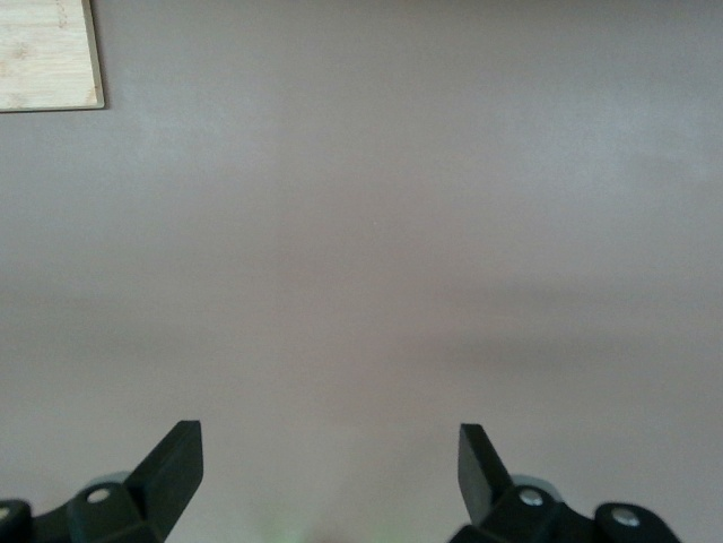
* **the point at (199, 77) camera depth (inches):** 21.4
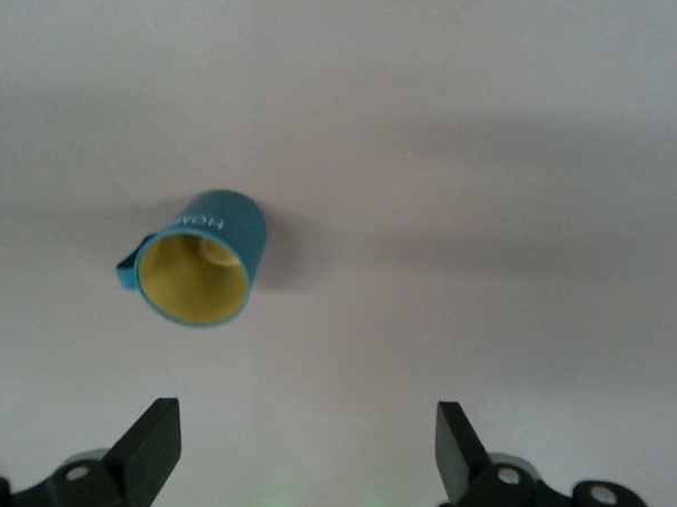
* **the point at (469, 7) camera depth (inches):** 12.3
